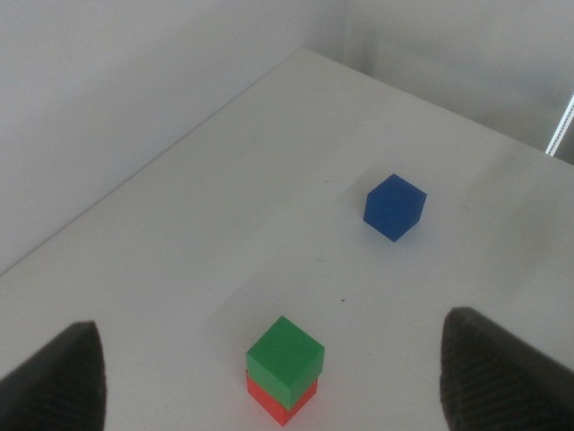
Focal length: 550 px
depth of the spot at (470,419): 4.2 in
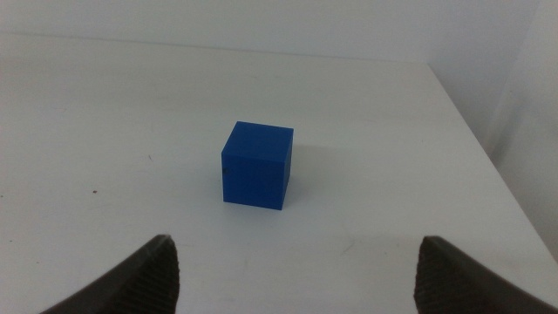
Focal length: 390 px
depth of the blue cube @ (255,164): 11.8 in
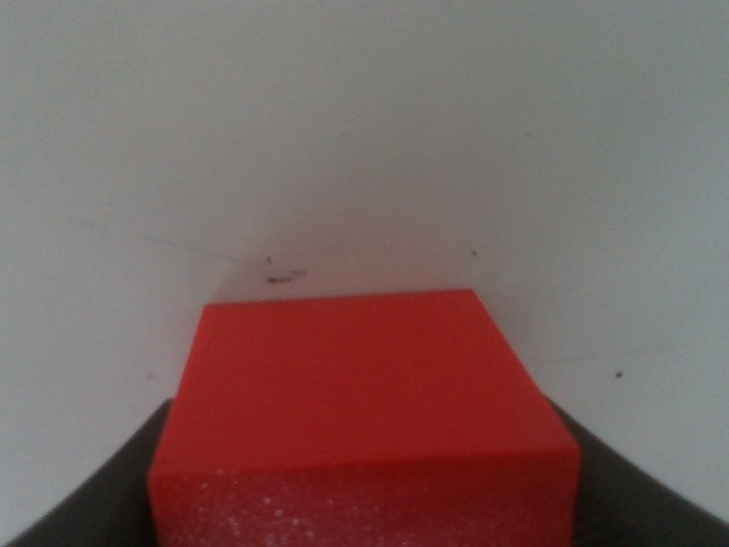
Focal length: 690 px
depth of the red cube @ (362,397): 3.7 in
